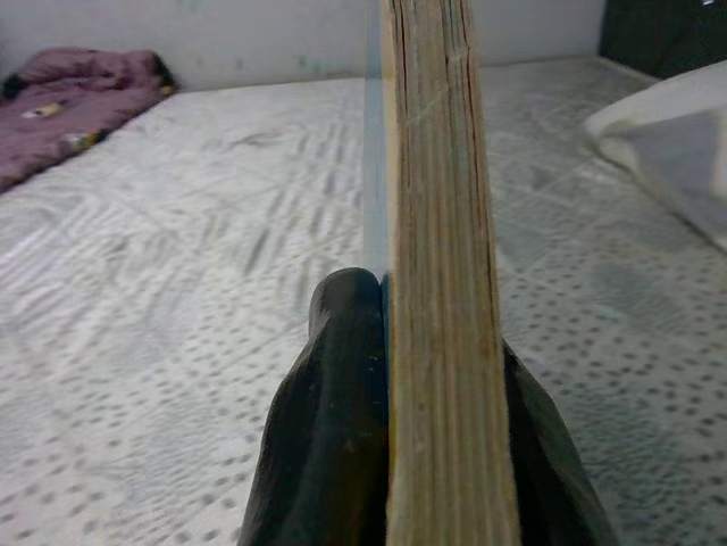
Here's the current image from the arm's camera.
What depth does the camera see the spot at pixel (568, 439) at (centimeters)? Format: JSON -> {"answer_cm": 7.1}
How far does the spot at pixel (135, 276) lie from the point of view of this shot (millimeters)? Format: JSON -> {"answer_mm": 520}
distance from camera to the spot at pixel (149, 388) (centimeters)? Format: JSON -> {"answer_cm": 37.5}
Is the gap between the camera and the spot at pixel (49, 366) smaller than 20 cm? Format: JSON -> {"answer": false}
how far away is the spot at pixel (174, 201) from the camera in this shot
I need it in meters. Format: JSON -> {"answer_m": 0.692}
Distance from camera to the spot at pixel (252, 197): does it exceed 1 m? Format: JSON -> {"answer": false}
